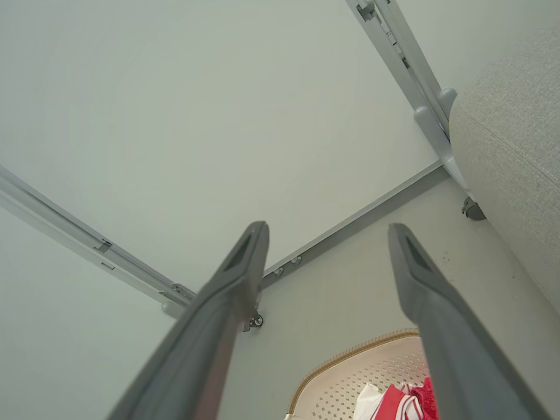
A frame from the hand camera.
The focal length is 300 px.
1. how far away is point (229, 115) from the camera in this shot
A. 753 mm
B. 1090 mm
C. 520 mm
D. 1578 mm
A
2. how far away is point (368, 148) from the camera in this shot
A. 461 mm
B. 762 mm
B
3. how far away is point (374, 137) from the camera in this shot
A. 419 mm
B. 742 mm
B
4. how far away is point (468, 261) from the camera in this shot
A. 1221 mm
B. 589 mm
B
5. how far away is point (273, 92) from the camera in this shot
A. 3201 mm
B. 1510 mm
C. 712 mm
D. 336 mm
C
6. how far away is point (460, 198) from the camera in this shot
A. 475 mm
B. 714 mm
B
